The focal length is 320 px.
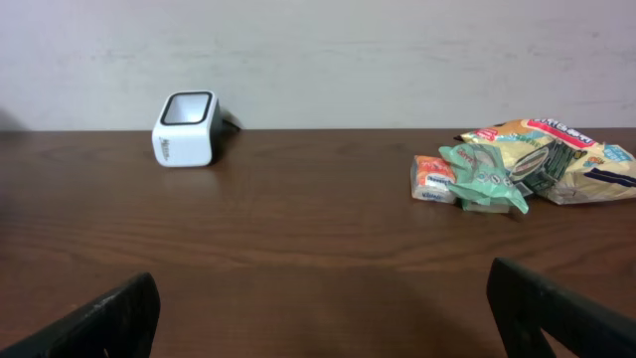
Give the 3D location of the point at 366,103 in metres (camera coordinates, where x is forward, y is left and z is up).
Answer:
(0.582, -0.092, 0.133)

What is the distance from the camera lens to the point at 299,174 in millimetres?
474

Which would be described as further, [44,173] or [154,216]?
[44,173]

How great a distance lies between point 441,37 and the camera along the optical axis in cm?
51.9

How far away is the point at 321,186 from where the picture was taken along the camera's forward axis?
0.446 m

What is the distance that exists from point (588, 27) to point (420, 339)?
1.853ft

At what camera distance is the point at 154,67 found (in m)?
0.570

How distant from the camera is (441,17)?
0.504 m

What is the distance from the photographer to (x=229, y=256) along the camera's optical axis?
0.338 m

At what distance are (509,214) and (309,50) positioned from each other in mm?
386

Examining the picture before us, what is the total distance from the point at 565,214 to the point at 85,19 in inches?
30.17

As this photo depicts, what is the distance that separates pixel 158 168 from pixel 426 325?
43.3cm

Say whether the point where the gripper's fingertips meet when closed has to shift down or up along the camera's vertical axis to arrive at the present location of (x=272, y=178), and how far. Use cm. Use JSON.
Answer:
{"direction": "up", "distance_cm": 3.4}

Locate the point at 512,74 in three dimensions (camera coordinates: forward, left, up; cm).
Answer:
(54.5, -33.6, 17.7)

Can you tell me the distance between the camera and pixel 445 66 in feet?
1.777

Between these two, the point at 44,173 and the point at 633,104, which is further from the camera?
the point at 633,104

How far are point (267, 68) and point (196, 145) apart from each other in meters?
0.188

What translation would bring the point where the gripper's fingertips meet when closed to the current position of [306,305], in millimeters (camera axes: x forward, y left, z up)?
(190, 7, -78)

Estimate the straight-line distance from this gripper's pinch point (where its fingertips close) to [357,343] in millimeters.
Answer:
189

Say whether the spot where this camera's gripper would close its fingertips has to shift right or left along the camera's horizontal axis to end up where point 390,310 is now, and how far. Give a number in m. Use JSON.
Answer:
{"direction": "right", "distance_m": 0.065}

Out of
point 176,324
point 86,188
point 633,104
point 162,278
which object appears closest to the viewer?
point 176,324

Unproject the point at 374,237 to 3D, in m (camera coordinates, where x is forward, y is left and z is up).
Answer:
(0.357, -0.065, -0.066)

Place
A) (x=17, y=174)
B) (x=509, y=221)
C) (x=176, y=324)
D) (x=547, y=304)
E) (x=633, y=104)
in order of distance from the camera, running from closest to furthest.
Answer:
(x=547, y=304) → (x=176, y=324) → (x=509, y=221) → (x=17, y=174) → (x=633, y=104)

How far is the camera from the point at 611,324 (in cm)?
5.9

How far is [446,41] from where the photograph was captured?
20.56 inches

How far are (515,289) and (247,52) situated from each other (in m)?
0.552

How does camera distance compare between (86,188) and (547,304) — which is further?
(86,188)
